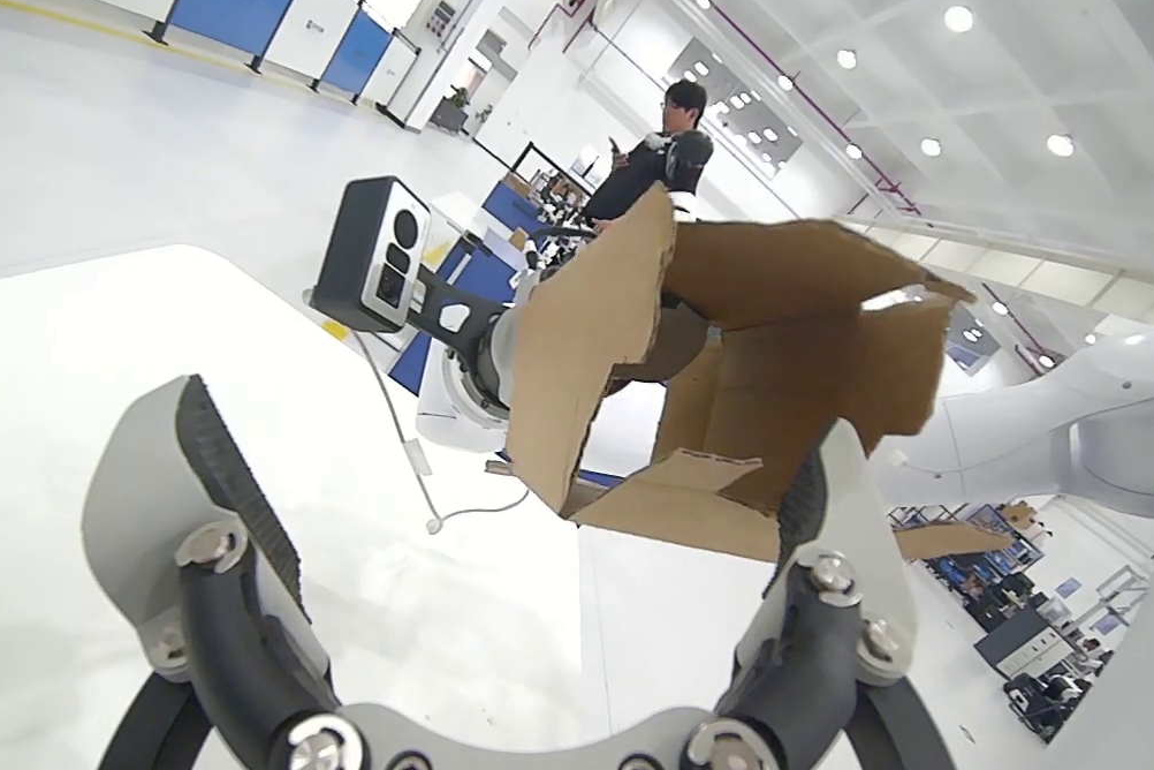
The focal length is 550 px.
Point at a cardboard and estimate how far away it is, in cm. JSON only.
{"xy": [796, 359], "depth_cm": 16.9}
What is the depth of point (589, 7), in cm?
624.2
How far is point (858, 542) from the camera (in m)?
0.09
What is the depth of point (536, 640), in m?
0.51
